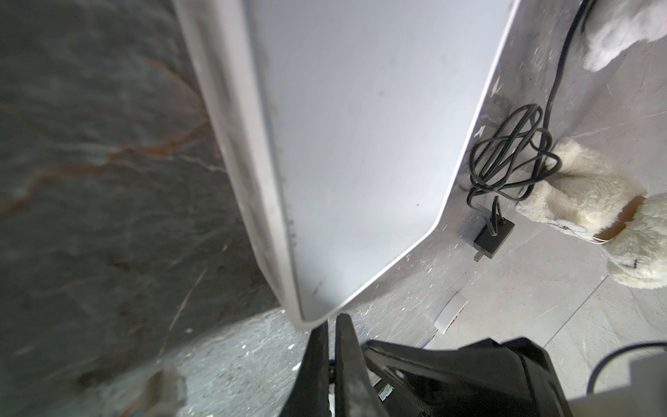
Looking at the surface at (472, 240) and the surface at (140, 80), the camera sits closer to the surface at (140, 80).
From the viewpoint of this photo, the grey stone counter near (90, 181) is thirty-nine millimetres away.
Looking through the camera, the surface at (371, 353) is about one hundred eighteen millimetres away.
Relative to the camera, the surface at (282, 362) sits at a depth of one hundred twenty-one millimetres.
Of the surface at (478, 371) and the surface at (548, 226), the one nearer the lens is the surface at (478, 371).
The surface at (129, 171) has a depth from the camera of forty-two millimetres.
